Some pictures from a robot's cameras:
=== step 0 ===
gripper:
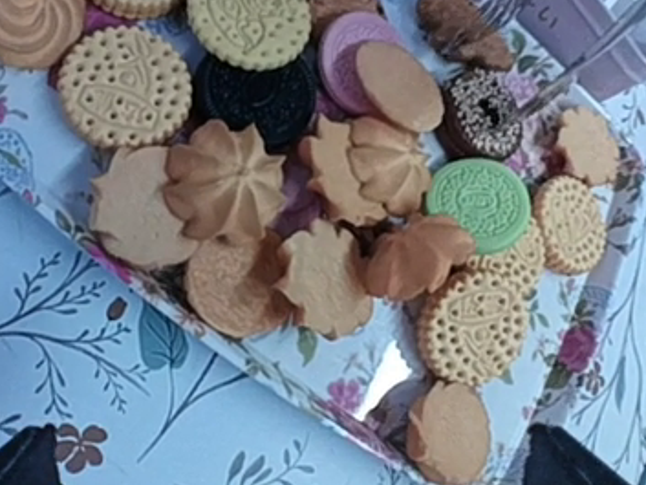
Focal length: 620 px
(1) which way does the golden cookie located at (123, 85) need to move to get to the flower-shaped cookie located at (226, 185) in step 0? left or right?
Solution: right
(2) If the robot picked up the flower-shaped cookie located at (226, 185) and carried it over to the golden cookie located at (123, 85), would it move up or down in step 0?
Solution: up
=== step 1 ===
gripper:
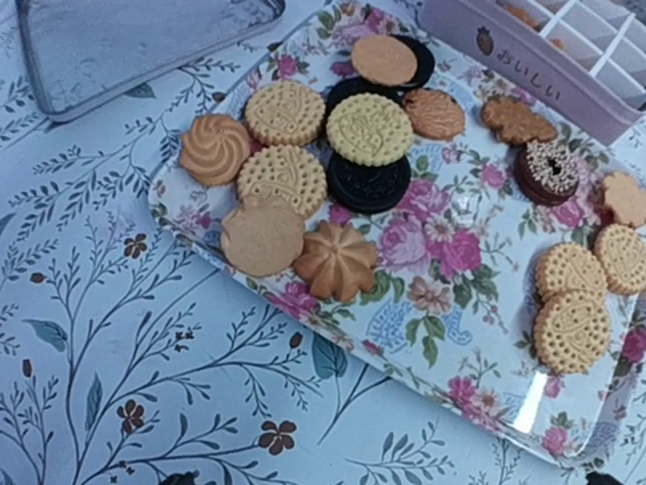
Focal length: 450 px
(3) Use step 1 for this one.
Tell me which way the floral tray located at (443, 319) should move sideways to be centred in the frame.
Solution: left
